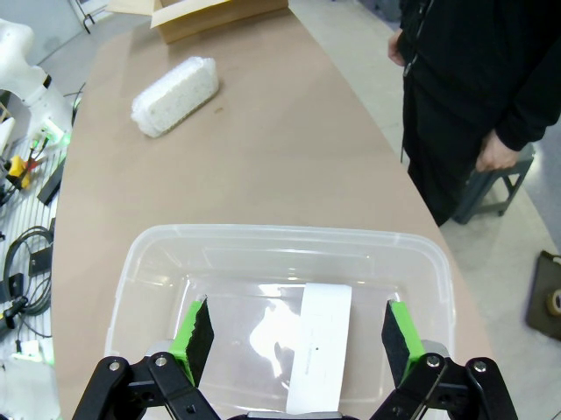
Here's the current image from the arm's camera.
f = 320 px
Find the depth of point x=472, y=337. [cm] 31.8 cm
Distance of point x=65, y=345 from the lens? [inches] 14.8 in
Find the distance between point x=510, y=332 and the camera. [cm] 104.1 cm
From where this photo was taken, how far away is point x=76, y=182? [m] 0.528 m
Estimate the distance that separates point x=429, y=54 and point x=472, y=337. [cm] 49.2 cm
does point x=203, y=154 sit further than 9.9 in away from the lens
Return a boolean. true
